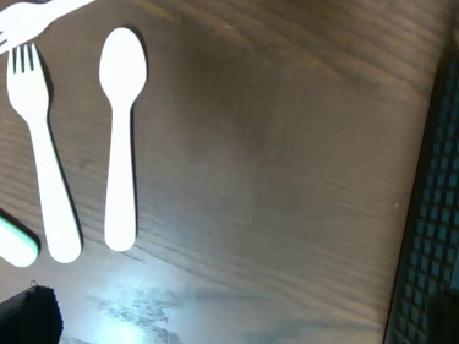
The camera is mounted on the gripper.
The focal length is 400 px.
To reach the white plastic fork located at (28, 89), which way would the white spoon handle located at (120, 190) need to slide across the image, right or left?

left

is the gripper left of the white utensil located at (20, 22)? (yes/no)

no

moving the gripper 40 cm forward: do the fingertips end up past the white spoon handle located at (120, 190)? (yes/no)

yes

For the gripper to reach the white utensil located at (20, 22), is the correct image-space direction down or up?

up

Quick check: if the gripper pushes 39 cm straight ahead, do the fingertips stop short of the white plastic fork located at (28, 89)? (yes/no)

no

